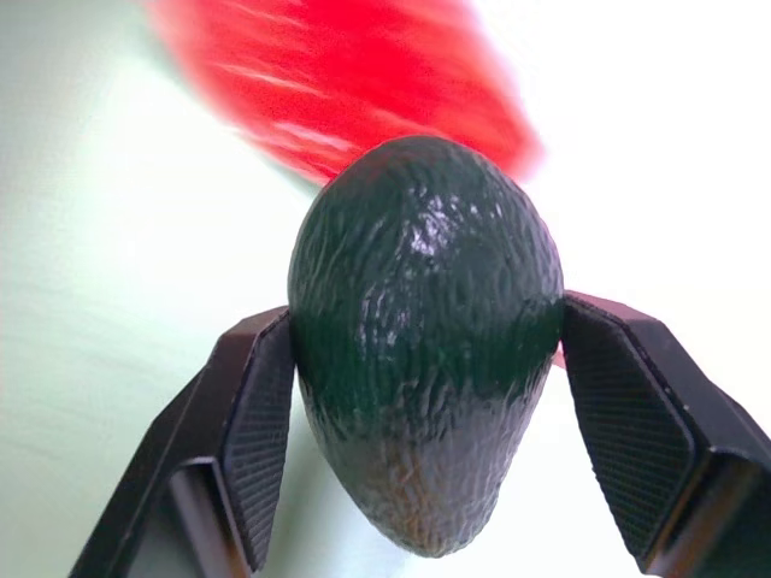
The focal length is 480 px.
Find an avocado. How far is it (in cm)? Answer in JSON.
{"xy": [427, 289], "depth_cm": 7.1}
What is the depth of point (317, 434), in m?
0.091
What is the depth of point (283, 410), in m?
0.083
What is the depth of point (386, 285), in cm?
7.1
